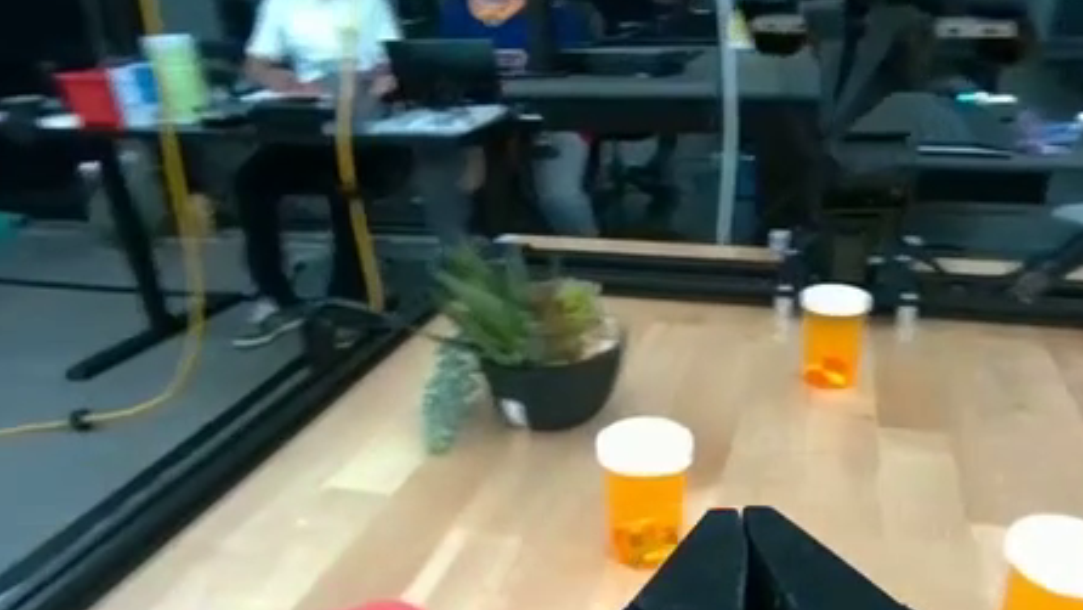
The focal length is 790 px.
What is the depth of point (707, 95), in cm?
99.1
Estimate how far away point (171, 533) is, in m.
0.425
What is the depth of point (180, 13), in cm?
339.3
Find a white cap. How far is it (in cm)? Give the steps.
Location: (647, 443)
Opposite edges: (596, 445), (693, 445)
Apparent span = 693 - 596 = 97 px
Physical span ≈ 4.7 cm
Distance = focal length * physical span / apparent span = 790 * 4.7 / 97 = 38.3 cm
